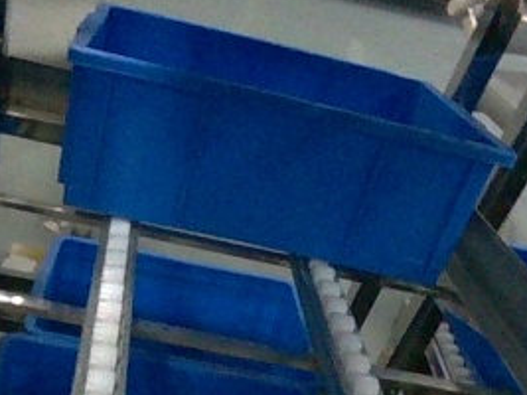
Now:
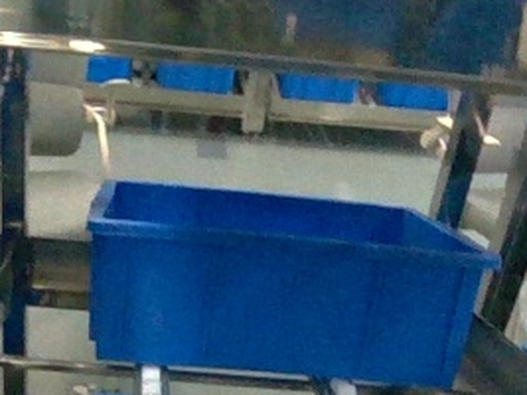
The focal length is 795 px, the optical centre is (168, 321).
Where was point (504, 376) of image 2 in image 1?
[489, 277]
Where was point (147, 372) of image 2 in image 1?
[115, 225]
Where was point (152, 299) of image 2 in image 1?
[131, 147]
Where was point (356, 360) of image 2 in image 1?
[340, 242]
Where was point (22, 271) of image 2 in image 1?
out of view
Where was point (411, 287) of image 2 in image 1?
[413, 172]
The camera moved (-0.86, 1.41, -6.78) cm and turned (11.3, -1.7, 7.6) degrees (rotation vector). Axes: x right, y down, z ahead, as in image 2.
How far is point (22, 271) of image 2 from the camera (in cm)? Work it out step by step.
Match in image 1: out of view, so can't triangulate
Estimated depth ≈ 118.2 cm
